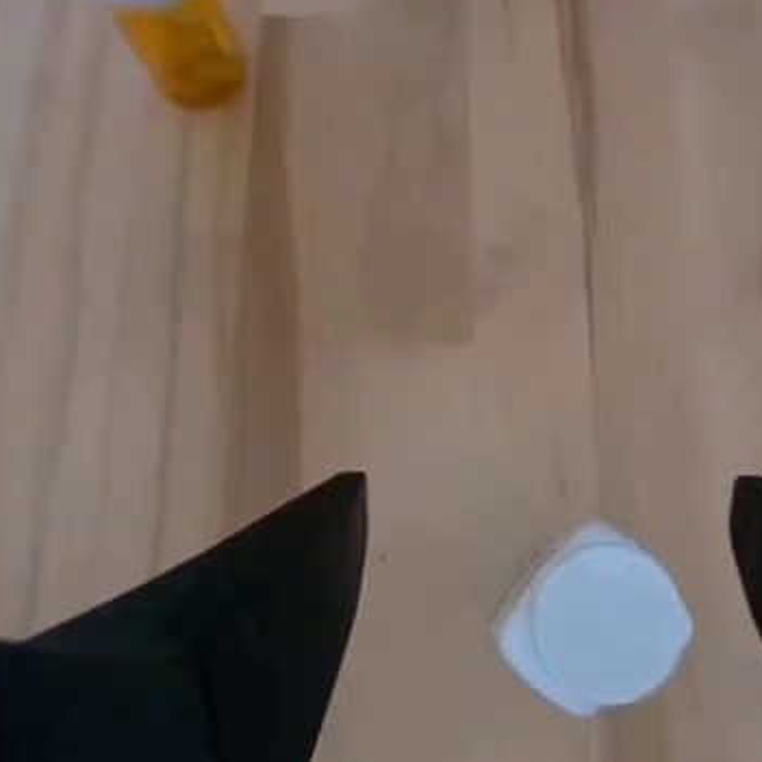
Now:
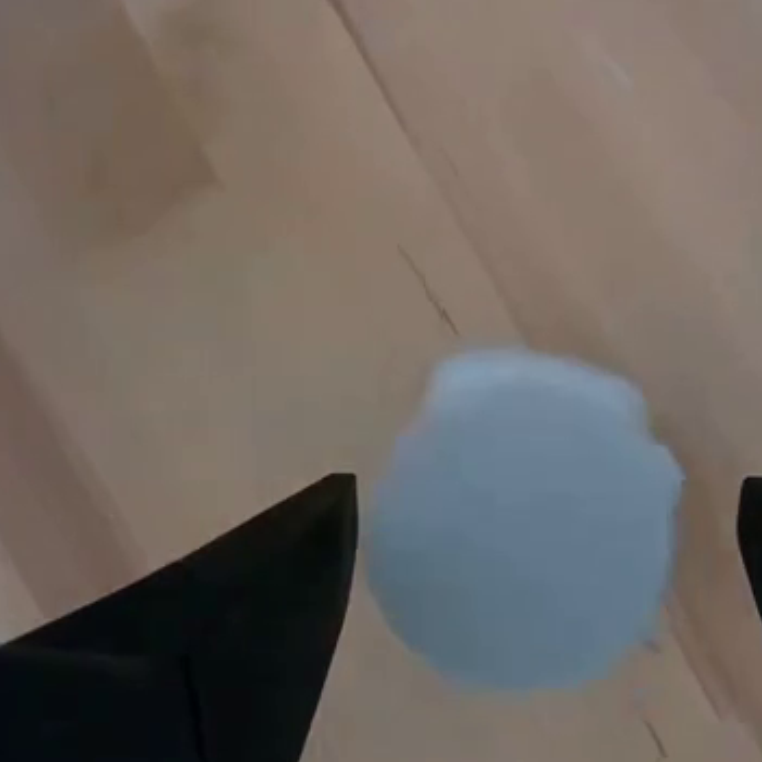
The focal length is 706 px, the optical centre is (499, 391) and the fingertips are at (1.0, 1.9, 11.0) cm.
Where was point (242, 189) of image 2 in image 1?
[484, 355]
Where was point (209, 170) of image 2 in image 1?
[471, 333]
